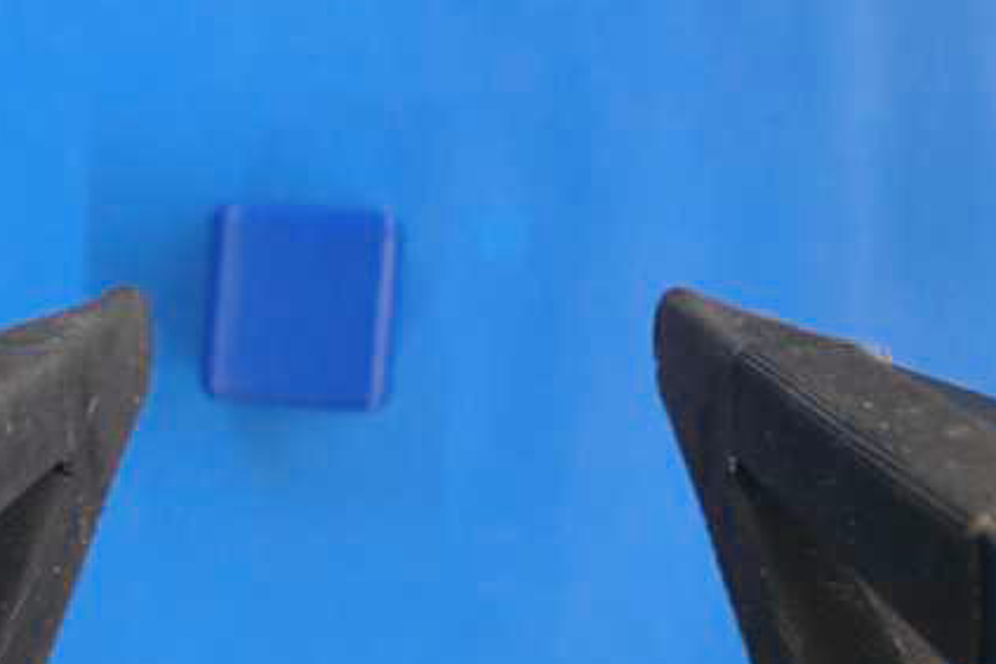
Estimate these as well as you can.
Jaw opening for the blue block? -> Somewhere near 0.037 m.
